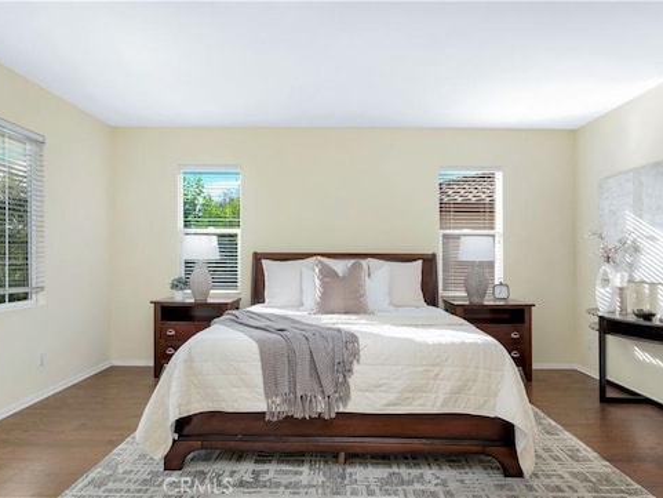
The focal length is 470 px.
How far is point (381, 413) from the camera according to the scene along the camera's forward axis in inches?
103

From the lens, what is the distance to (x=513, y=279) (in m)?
5.13

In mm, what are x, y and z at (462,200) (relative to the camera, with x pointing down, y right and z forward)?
(-532, 1446, 5224)

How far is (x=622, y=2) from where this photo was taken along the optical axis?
261 cm

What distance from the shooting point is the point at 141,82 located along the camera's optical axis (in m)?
3.83

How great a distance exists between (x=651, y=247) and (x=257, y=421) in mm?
3414

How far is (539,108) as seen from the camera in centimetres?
439

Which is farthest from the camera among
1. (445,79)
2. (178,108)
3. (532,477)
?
(178,108)

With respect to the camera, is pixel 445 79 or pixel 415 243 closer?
pixel 445 79

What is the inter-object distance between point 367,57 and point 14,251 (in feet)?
10.1

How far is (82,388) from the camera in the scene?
4.24m

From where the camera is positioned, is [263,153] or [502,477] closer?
[502,477]

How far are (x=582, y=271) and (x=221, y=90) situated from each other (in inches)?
159

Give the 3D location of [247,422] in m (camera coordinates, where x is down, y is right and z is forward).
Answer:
(0.97, -0.47, 2.65)

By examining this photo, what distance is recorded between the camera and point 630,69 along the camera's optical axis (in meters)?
3.52

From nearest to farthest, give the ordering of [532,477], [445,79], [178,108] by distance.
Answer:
[532,477] → [445,79] → [178,108]

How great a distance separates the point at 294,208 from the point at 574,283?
123 inches

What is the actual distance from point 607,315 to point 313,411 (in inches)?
108

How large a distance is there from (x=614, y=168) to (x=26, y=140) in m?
5.15

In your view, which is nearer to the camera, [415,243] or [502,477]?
[502,477]

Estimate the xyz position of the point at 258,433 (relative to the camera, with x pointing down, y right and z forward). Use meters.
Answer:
(1.03, -0.41, 2.66)

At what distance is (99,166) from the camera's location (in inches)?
194

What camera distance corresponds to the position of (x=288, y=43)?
123 inches
